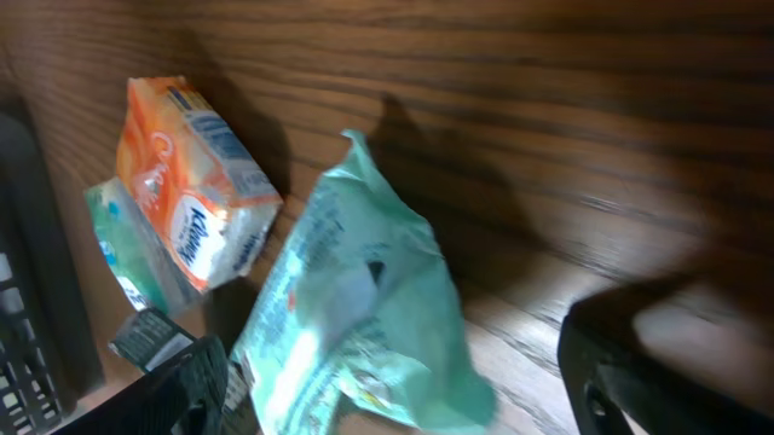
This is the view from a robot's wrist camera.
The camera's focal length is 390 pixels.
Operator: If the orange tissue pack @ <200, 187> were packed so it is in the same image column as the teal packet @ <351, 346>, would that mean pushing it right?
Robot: Yes.
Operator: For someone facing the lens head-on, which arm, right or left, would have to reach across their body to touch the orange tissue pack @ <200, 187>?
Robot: Left.
